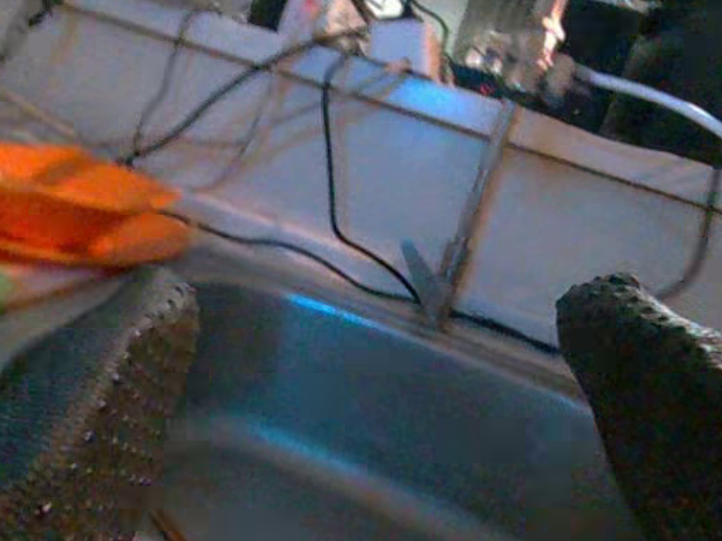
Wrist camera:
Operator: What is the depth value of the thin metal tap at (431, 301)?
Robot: 22.0 inches.
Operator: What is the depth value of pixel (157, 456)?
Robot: 3.2 inches.
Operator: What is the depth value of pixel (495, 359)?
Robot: 21.9 inches.
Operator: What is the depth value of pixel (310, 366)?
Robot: 22.3 inches.
